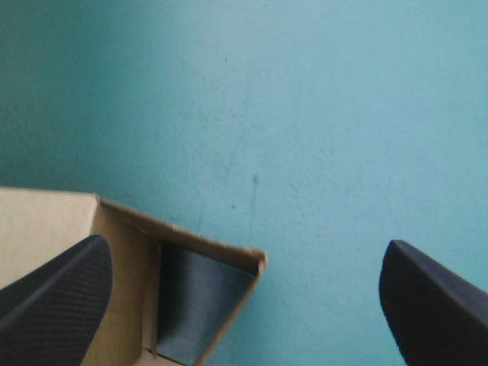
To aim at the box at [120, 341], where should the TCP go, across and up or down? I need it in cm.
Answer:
left: 10, down: 16
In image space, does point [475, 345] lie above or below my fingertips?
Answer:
below
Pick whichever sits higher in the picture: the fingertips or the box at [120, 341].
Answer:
the fingertips
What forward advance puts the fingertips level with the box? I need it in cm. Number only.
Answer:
13
